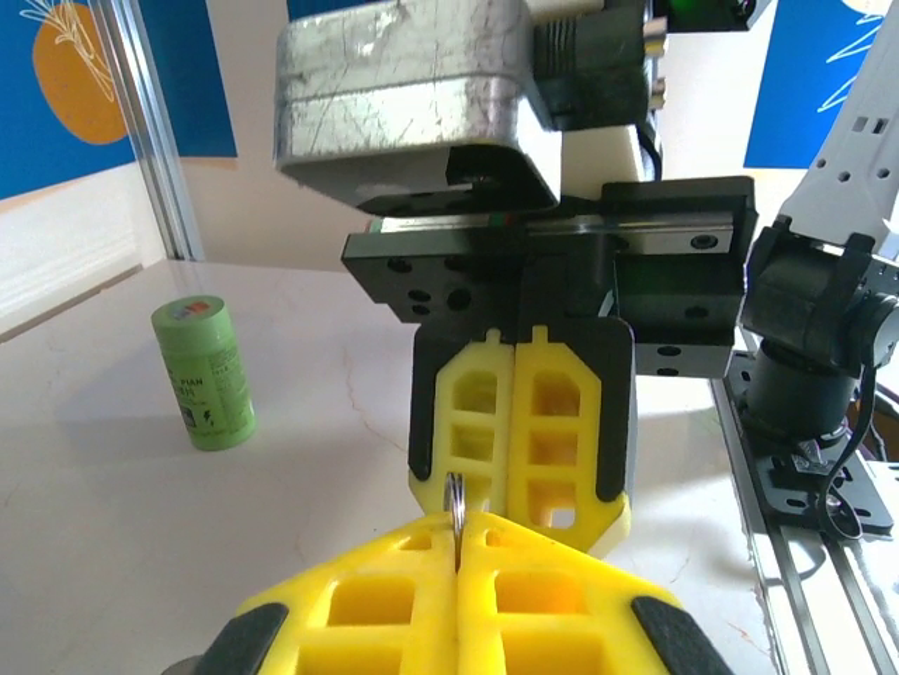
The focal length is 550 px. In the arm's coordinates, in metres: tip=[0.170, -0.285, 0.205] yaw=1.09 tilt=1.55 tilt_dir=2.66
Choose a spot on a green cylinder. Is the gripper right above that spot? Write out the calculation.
Green cylinder: at (191, 326)
Spot straight below the gripper: below the picture
Gap right in the picture ≈ -0.180 m
Gap up in the picture ≈ 0.260 m
Picture right, in the arm's axes = (cos(yaw), sin(yaw)) = (cos(1.09), sin(1.09)) = (0.462, 0.887)
Picture up, in the arm's axes = (-sin(yaw), cos(yaw)) = (-0.887, 0.462)
Move = gap right · picture right + gap up · picture up = -0.180 · (0.462, 0.887) + 0.260 · (-0.887, 0.462) = (-0.314, -0.040) m
Goal = tip + move = (0.170, -0.285) + (-0.314, -0.040) = (-0.144, -0.325) m
Length of the move = √((-0.314)² + (-0.040)²) = 0.317 m
Lined up (within 0.02 m)? 0.317 ≥ 0.02, so no
